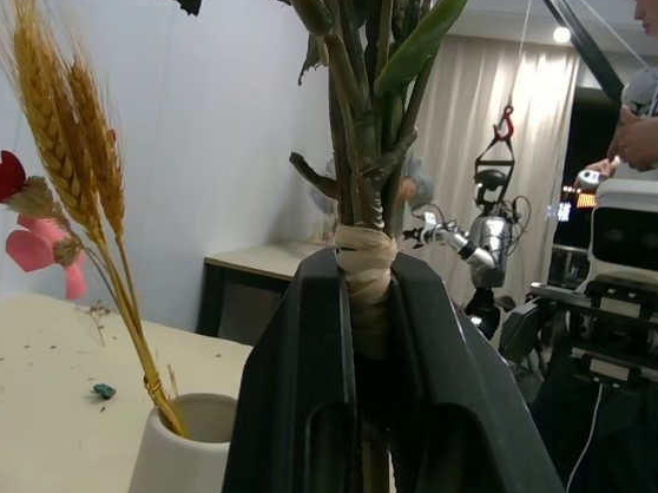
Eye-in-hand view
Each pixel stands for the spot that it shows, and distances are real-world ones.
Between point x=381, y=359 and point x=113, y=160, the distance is 7.4 inches.
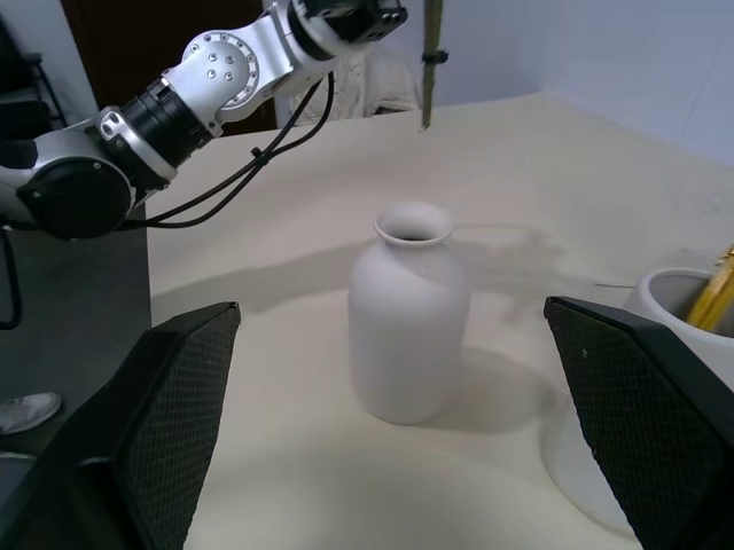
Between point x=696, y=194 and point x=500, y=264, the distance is 13.4 inches.
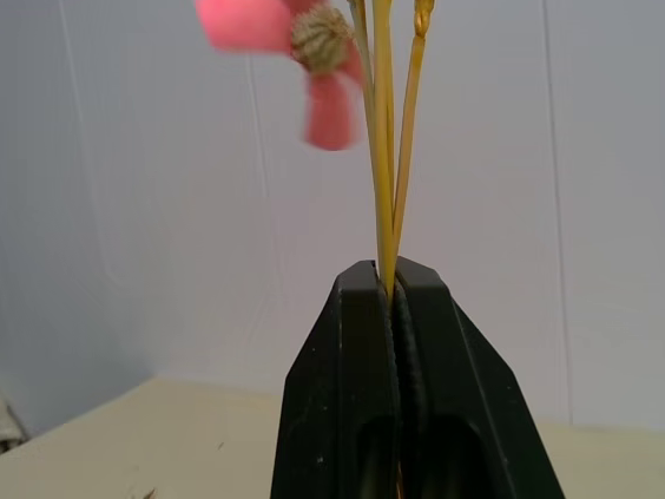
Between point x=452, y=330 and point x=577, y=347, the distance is 22.0 inches.
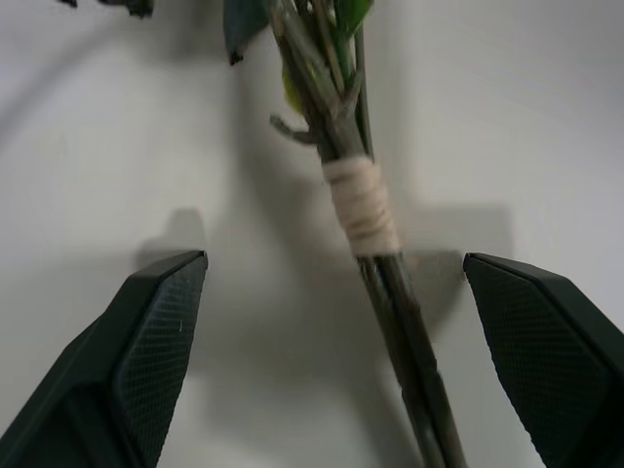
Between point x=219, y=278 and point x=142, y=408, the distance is 1.8 inches.
